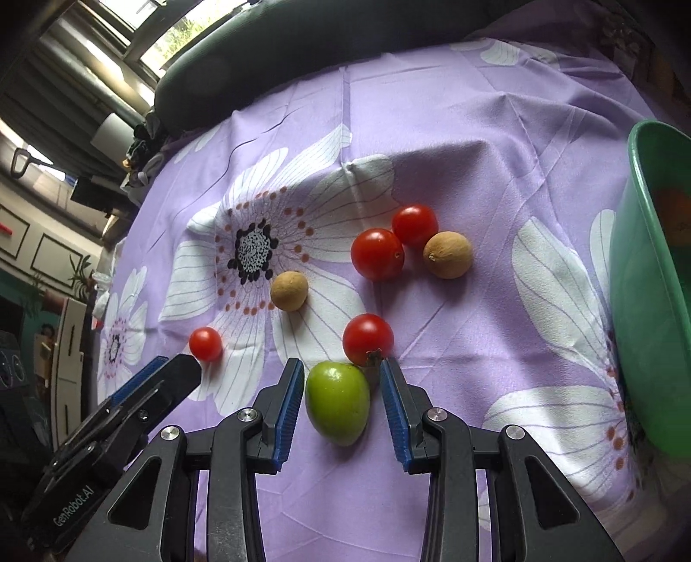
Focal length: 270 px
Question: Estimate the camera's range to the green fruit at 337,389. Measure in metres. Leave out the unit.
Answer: 0.119

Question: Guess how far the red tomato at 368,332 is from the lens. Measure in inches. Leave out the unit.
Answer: 5.3

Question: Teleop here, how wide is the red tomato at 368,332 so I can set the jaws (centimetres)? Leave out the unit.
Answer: 2.7

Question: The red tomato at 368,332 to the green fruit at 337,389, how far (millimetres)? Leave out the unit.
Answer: 33

